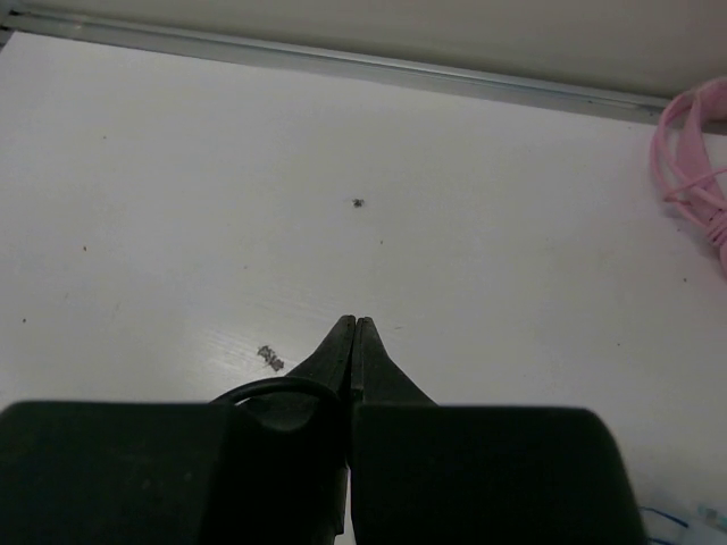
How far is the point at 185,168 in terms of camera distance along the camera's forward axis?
0.486m

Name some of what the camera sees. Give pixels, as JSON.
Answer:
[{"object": "cable", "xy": [273, 383]}]

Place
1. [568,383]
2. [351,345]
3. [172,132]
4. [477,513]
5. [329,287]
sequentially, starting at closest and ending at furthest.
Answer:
[477,513] → [351,345] → [568,383] → [329,287] → [172,132]

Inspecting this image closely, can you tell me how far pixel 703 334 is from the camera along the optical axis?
346 millimetres

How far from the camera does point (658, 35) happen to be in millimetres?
379

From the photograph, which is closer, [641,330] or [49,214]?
[641,330]

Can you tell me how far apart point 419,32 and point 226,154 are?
0.242 metres

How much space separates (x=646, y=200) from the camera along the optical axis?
1.282ft

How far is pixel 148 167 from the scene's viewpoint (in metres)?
0.495

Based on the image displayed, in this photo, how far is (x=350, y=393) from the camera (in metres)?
0.084

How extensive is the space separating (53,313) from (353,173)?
13.26 inches

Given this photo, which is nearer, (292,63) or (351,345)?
(351,345)

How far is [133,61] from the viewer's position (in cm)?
55.9

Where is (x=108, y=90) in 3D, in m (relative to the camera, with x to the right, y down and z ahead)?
(-0.330, -0.223, 0.548)

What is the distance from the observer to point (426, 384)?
1.205 ft

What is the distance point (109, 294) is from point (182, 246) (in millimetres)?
87

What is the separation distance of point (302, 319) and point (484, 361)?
16.3cm

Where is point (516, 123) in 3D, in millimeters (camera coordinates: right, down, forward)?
(141, -145, 439)
